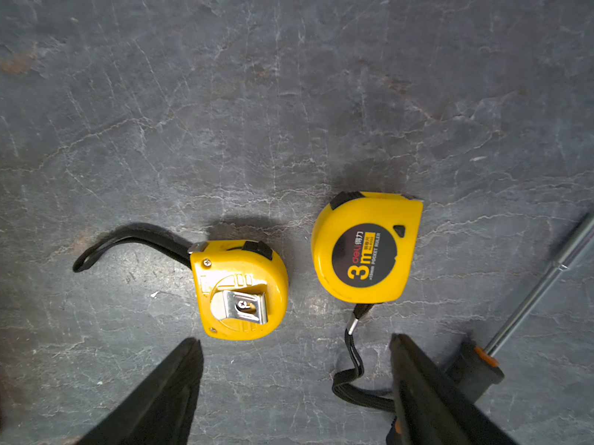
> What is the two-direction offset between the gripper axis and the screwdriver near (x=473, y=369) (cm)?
Right: 12 centimeters, down: 7 centimeters.
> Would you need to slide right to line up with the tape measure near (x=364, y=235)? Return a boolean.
True
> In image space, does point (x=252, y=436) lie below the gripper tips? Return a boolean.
True.
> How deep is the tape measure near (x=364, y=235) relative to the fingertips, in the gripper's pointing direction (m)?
0.05 meters.
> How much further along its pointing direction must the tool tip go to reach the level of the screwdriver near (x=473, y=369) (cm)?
4 centimeters.
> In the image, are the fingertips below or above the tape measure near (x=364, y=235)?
Below.
